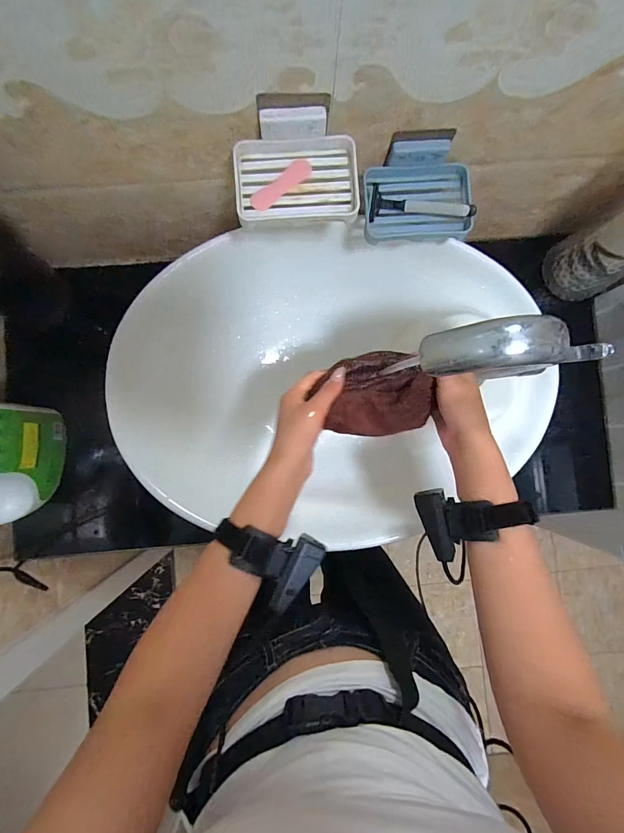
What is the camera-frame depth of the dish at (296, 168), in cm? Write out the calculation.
Edges: (295, 93), (295, 222)
True size across the view ≈ 12.8 cm
Apparent size = 222 - 93 = 129 px
Focal length ≈ 370 px
Distance from the camera = focal length · true size / apparent size = 370 · 12.8 / 129 = 36.7 cm
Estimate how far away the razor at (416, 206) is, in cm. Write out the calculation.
Edges: (370, 205), (474, 206)
True size across the view ≈ 12.1 cm
Apparent size = √((474 - 370)² + (206 - 205)²) = 104 px
Distance from the camera = focal length · true size / apparent size = 370 · 12.1 / 104 = 43.0 cm
